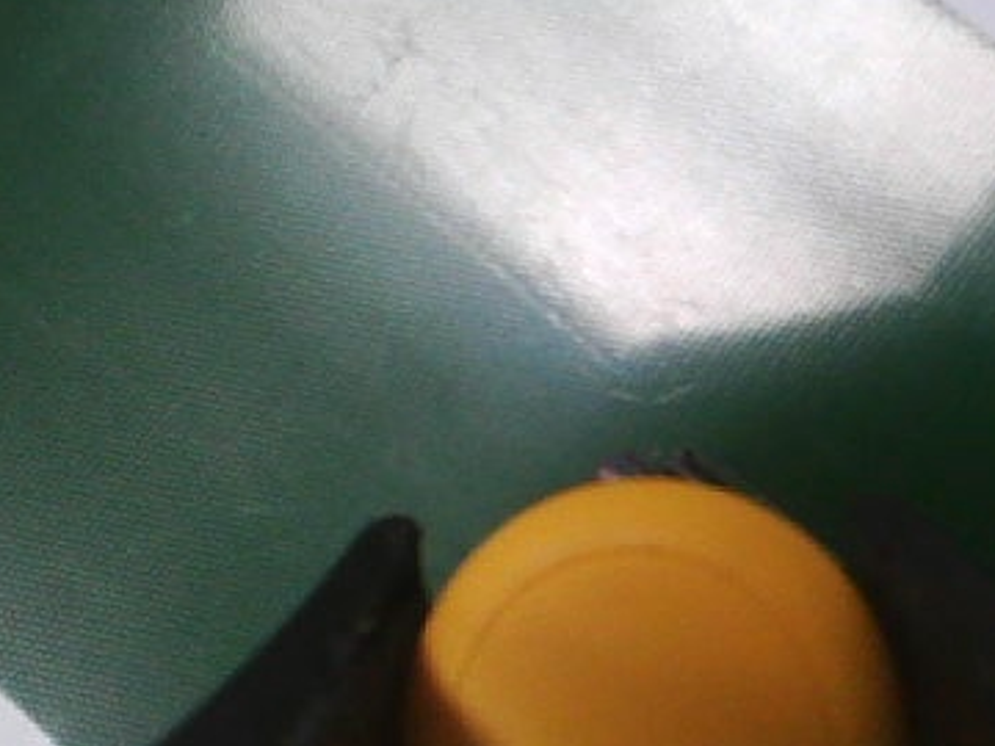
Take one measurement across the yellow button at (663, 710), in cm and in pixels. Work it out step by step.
Physical size ≈ 3.4 cm
Endpoints: (410, 710), (899, 710)
Size in the image = 899 - 410 = 489 px
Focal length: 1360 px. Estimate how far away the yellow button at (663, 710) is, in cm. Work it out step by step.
Depth = focal length × physical size / size in the image = 1360 × 3.4 / 489 = 9.5 cm
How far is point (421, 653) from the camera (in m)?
0.098
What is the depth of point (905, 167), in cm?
17.2
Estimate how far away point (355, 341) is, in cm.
17.9
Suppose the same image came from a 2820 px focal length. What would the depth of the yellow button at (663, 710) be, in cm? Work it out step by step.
Depth = focal length × physical size / size in the image = 2820 × 3.4 / 489 = 19.6 cm
